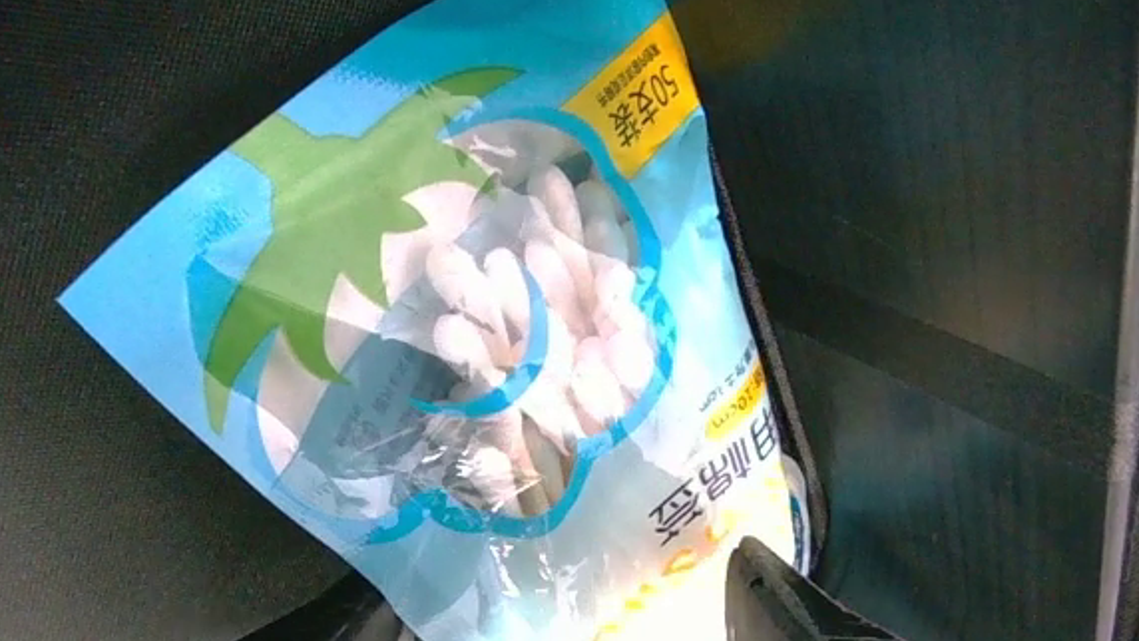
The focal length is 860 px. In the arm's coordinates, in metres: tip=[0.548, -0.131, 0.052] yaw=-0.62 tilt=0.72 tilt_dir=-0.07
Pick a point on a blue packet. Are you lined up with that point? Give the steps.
Blue packet: pixel (417, 301)
Where the gripper would land if it went straight down: (575, 557)
Gap right in the picture: about -0.029 m
Gap up in the picture: about 0.056 m
Picture right, in the arm's axes = (cos(yaw), sin(yaw)) = (cos(-0.62), sin(-0.62)) = (0.814, -0.581)
Picture up, in the arm's axes = (-sin(yaw), cos(yaw)) = (0.581, 0.814)
Move = gap right * picture right + gap up * picture up = -0.029 * (0.814, -0.581) + 0.056 * (0.581, 0.814) = (0.009, 0.062) m
Target = tip + move = (0.548, -0.131) + (0.009, 0.062) = (0.557, -0.069) m
Distance to move = sqrt(0.009^2 + 0.062^2) = 0.063 m
Lined up (within 0.02 m)? 0.063 >= 0.02, so no
